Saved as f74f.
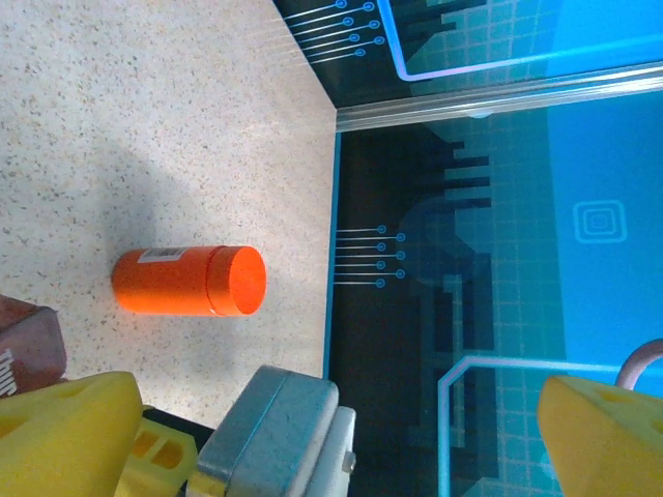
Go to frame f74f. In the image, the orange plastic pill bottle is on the left.
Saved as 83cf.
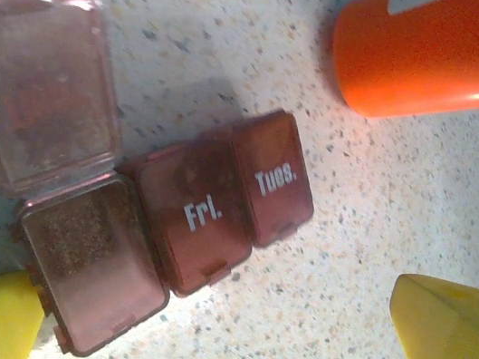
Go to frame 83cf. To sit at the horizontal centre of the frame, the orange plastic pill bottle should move left.
